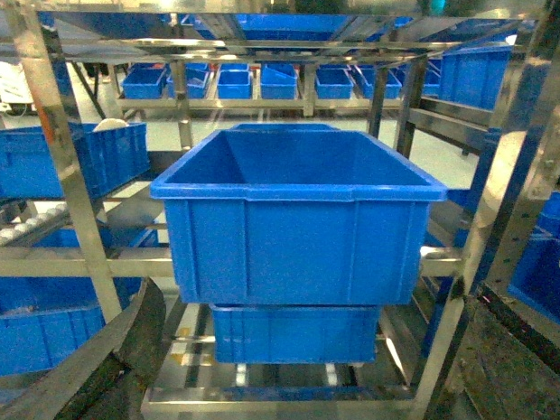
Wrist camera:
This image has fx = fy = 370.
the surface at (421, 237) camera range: 0.45 m.
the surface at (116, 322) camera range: 0.08 m.
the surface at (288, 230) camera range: 0.44 m.
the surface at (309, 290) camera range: 0.48 m.
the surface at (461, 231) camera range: 0.64 m.
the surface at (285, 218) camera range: 0.44 m.
